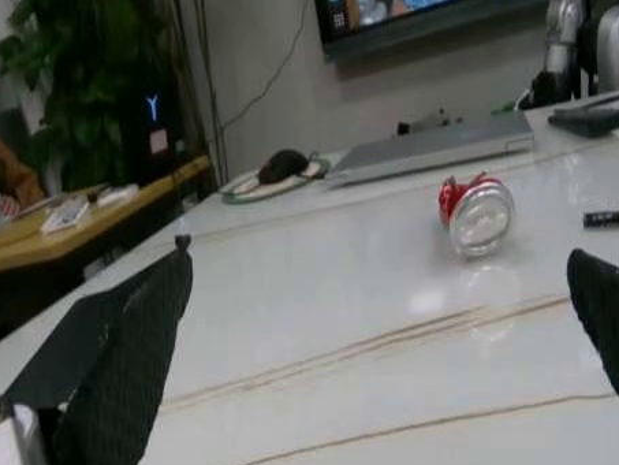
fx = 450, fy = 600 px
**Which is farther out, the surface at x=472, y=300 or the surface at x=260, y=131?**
surface at x=260, y=131

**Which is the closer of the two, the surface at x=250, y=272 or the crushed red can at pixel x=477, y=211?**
crushed red can at pixel x=477, y=211

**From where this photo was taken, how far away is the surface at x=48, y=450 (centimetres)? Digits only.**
7.3

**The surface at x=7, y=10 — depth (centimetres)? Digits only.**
249.9

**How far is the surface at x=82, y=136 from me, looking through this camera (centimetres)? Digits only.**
243.8

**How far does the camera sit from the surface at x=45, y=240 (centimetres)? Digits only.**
119.7

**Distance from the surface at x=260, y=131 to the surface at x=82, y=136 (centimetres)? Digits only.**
96.6

